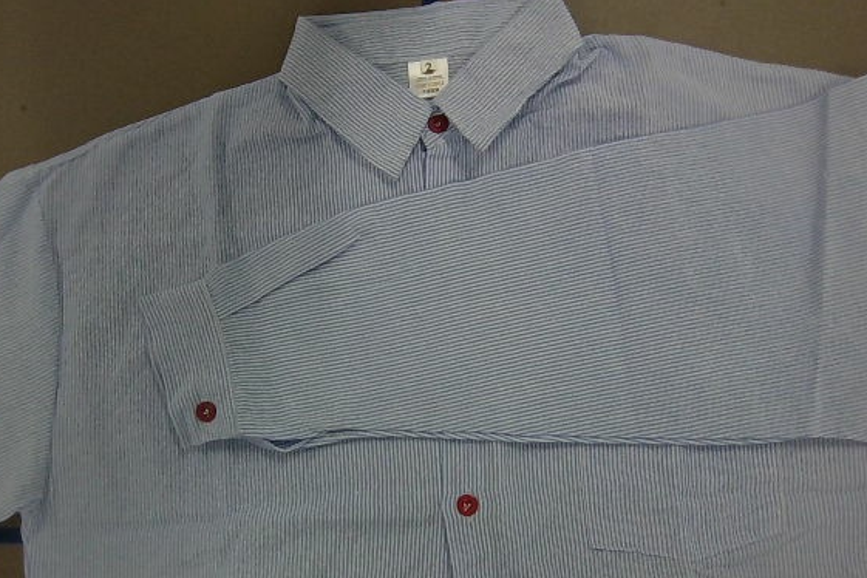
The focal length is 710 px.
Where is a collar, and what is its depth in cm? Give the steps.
Location: (520, 39)
Endpoints: (301, 101), (552, 74)
Apparent span = sqrt((552 - 301)**2 + (101 - 74)**2) = 252 px
True span ~ 15.8 cm
Distance from the camera = focal length * true span / apparent span = 710 * 15.8 / 252 = 44.5 cm
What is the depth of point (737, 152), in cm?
43.9
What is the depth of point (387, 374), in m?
0.442
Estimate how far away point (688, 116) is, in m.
0.443
